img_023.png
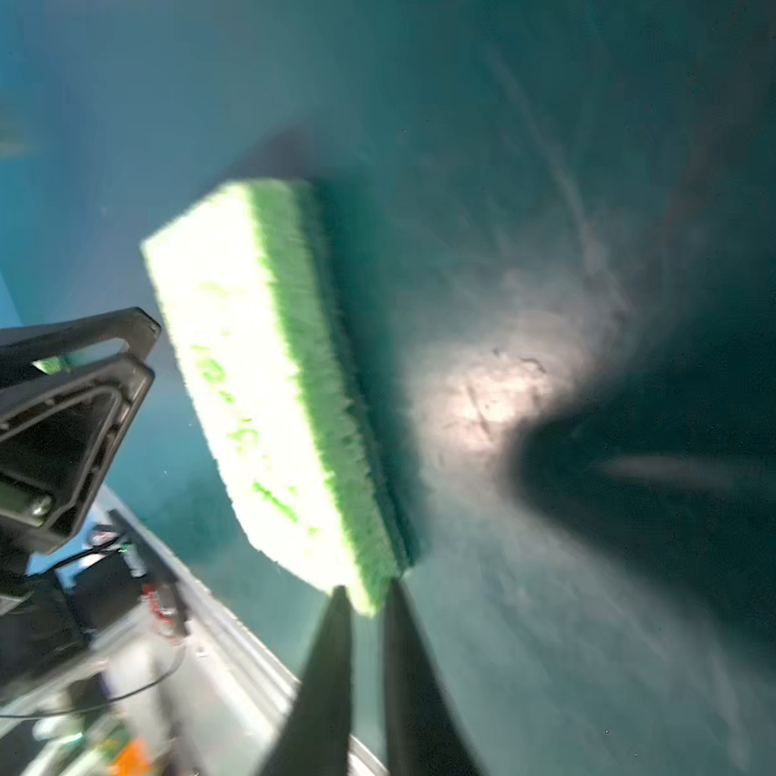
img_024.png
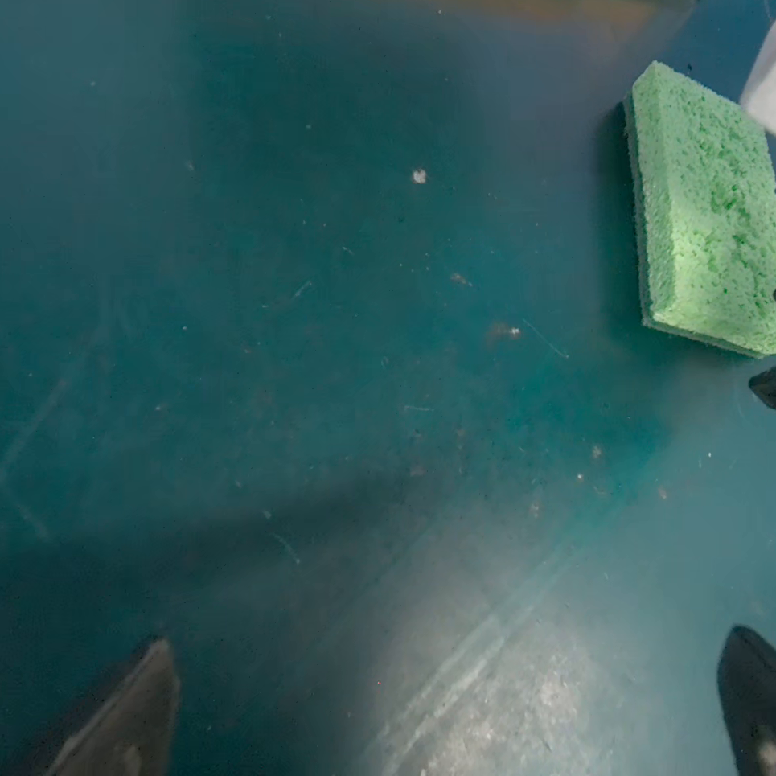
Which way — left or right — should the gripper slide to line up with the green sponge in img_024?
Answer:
Right.
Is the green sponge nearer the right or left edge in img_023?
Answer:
Left.
